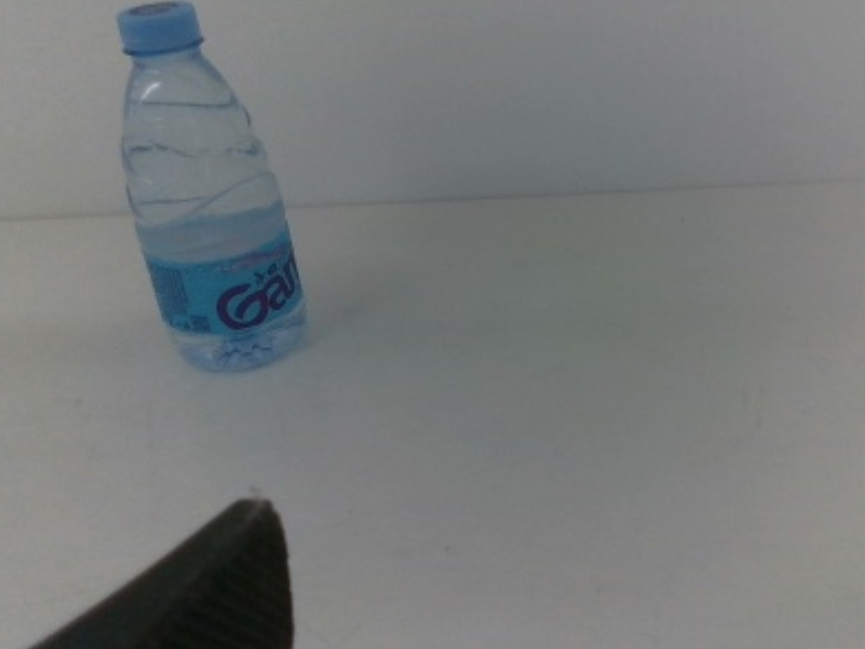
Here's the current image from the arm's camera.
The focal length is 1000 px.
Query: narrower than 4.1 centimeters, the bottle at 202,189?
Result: No.
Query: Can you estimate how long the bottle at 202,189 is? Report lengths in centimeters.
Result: 17 centimeters.
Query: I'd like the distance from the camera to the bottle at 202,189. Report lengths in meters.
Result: 0.44 meters.
